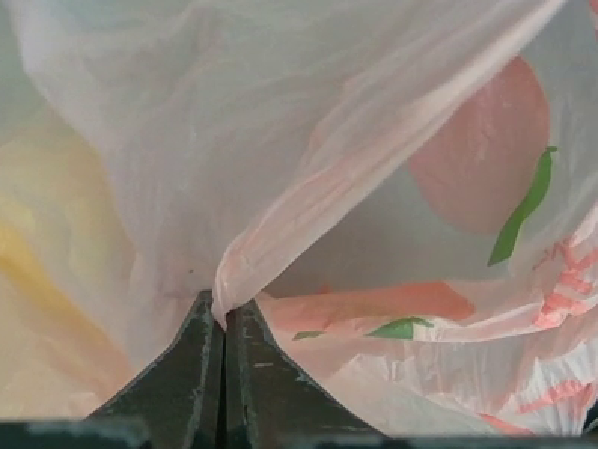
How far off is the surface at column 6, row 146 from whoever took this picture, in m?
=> 0.261m
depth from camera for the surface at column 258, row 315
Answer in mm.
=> 128mm
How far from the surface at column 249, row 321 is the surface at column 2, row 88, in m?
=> 0.199m
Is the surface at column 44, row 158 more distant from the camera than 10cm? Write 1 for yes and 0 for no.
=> 1
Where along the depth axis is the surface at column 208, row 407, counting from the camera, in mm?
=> 87mm
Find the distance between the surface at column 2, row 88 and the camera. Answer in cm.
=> 26.5cm
